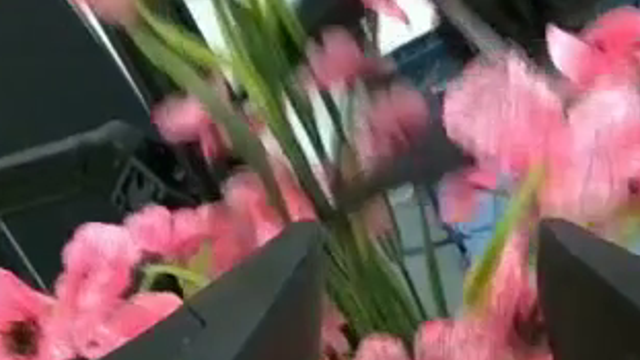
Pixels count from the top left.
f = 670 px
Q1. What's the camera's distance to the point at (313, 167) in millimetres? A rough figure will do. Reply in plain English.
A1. From the look of it, the point at (313, 167) is 216 mm from the camera.

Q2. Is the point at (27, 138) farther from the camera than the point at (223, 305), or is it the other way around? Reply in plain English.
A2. From the camera's viewpoint, the farther of the point at (27, 138) and the point at (223, 305) is the point at (27, 138).

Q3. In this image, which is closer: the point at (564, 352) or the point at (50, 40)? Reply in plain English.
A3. Between the point at (564, 352) and the point at (50, 40), the one closer to the camera is the point at (564, 352).

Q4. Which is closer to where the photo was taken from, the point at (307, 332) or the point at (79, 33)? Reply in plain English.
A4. Looking at the point at (307, 332) and the point at (79, 33), what sits nearer the lens is the point at (307, 332).

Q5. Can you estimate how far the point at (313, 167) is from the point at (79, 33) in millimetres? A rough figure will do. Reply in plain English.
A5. Straight-line distance, the point at (79, 33) to the point at (313, 167): 2552 mm.

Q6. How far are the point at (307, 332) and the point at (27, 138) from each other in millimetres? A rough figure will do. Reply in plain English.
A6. The estimated distance from the point at (27, 138) to the point at (307, 332) is 2317 mm.

